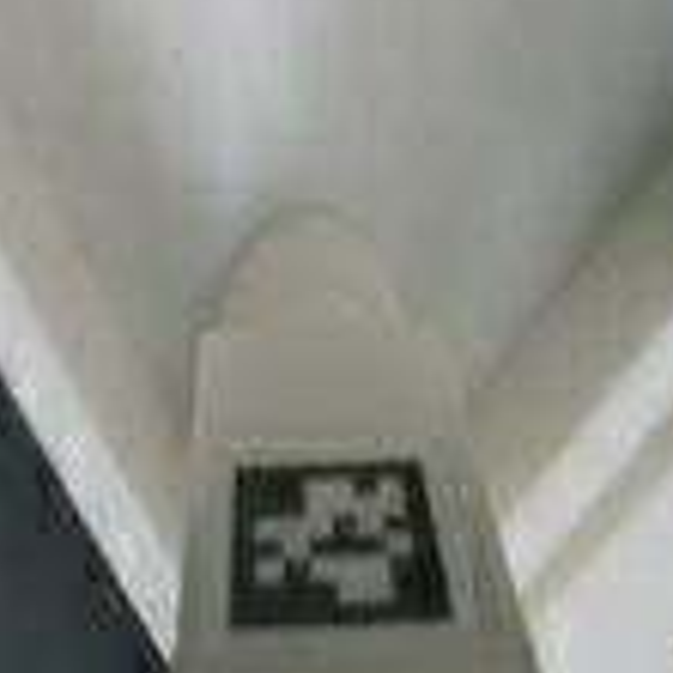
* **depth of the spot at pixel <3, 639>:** 16cm
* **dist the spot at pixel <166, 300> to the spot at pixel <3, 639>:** 5cm
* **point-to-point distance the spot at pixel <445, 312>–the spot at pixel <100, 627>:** 7cm
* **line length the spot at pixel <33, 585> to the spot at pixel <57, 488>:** 1cm
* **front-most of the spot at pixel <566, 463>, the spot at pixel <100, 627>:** the spot at pixel <566, 463>
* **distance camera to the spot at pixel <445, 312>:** 15cm
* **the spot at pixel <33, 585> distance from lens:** 16cm
